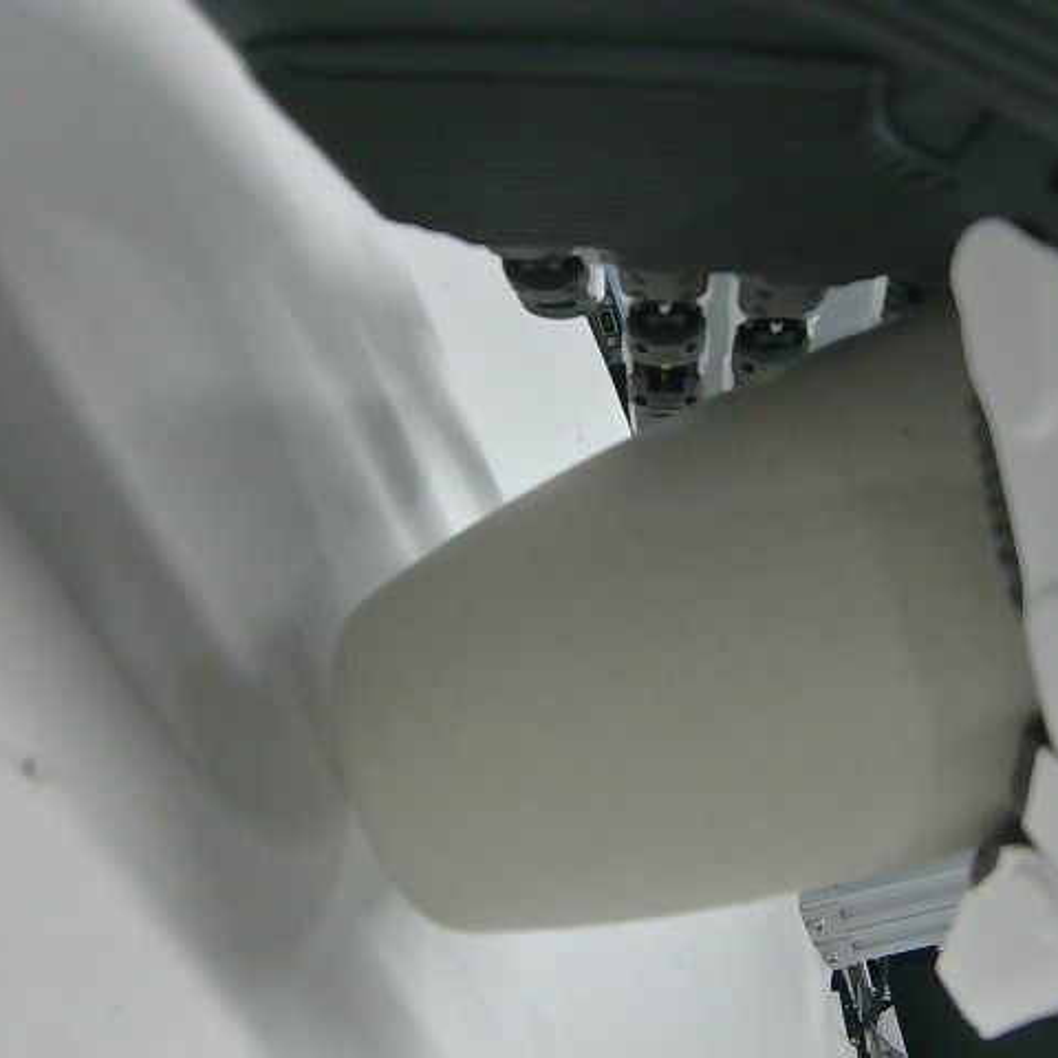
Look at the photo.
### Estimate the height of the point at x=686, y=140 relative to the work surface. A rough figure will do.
3 in

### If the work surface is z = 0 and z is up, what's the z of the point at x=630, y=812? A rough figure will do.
2 in

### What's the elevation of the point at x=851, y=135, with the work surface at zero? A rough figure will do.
4 in

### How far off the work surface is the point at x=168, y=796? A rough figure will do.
0 in

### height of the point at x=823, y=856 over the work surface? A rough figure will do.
3 in

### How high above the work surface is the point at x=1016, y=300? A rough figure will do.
4 in

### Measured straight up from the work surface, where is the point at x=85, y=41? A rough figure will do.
0 in

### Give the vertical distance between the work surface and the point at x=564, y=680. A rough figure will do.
2 in

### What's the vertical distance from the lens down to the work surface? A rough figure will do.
3 in

